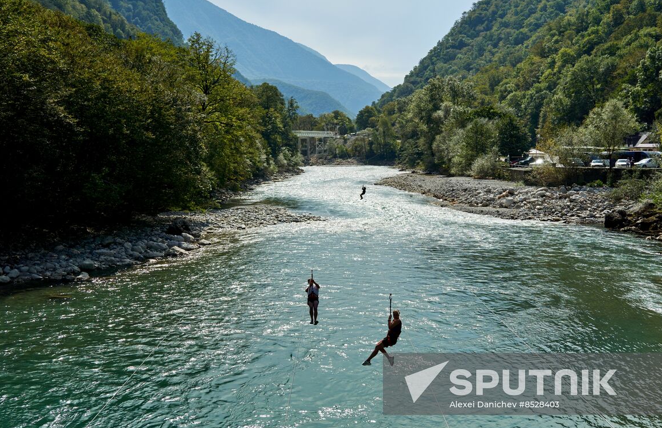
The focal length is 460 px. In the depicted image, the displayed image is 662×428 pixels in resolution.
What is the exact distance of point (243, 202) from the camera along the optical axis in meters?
57.7

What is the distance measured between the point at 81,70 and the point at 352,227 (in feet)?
76.7

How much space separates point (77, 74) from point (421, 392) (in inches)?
1092

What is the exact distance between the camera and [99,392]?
13964mm

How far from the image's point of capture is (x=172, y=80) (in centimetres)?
4434

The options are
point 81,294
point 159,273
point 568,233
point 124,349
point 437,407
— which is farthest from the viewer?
point 568,233

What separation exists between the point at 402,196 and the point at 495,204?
16385mm

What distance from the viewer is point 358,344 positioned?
664 inches

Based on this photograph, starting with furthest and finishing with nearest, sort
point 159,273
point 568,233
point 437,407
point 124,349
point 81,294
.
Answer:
point 568,233, point 159,273, point 81,294, point 124,349, point 437,407

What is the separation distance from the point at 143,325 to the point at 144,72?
32088 mm

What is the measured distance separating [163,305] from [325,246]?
14410mm

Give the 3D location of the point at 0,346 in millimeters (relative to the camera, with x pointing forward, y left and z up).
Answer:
(16986, 11628, -4660)

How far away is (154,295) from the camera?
74.4ft

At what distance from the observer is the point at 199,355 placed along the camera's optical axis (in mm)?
16391

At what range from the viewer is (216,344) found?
1723 cm

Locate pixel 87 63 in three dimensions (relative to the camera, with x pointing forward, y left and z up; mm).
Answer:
(31190, 15939, 9882)

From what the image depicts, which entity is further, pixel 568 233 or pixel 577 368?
pixel 568 233

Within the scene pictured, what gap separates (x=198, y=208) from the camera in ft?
131

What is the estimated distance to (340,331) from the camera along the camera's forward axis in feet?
59.4

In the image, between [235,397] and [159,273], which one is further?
[159,273]

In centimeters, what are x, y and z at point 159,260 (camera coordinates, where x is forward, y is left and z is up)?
(2951, 1068, -290)

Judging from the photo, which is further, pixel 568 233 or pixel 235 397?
pixel 568 233

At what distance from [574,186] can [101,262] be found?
52.7 m
